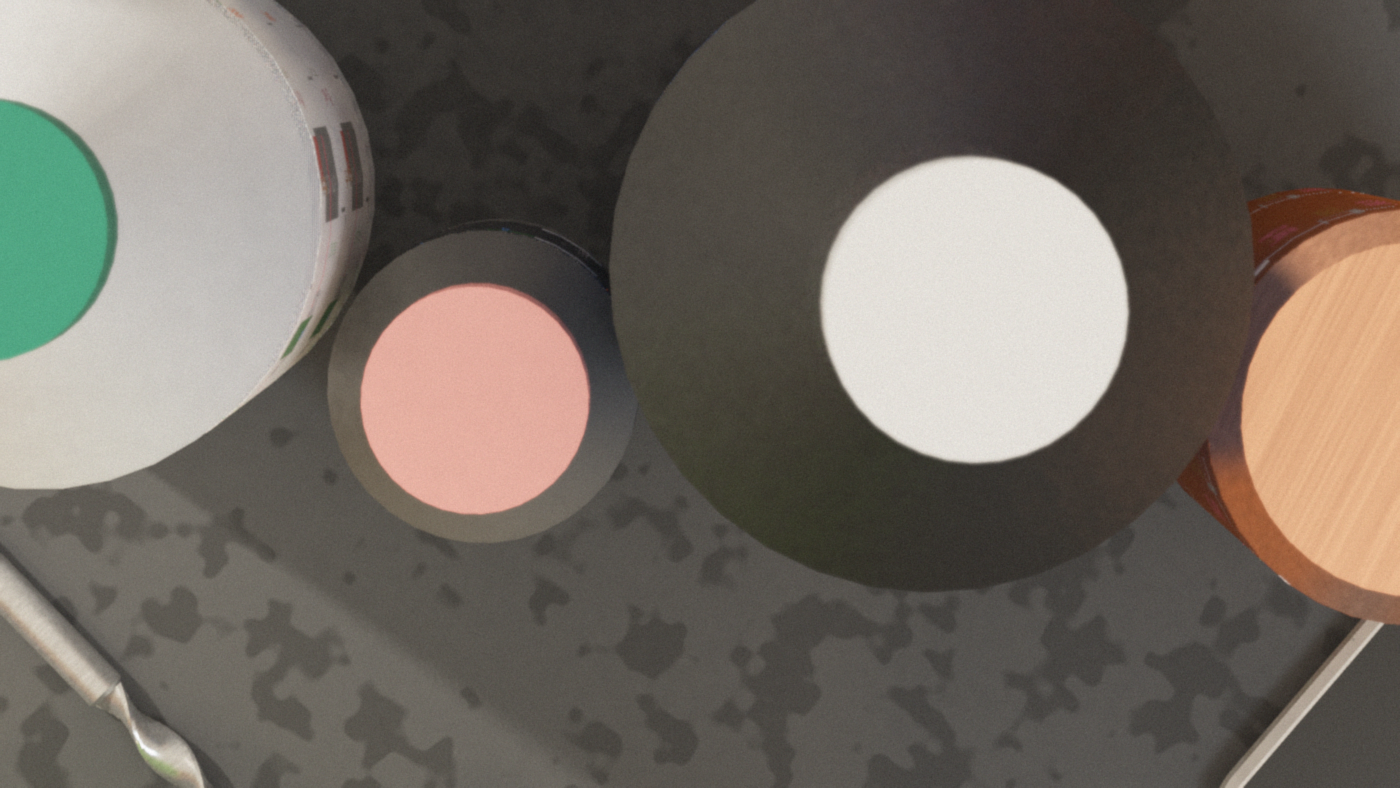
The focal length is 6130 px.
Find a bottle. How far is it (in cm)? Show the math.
Pixel: (483, 382)
Opposite edges: (444, 230), (513, 539)
Span in pixels = √((513 − 444)² + (539 − 230)²) = 317 px
True span ≈ 4.3 cm
Depth = focal length × true span ÷ span in pixels = 6130 × 4.3 ÷ 317 = 83.2 cm
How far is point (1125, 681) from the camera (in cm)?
91.1
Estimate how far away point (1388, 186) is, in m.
0.907
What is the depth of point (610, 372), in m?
0.830
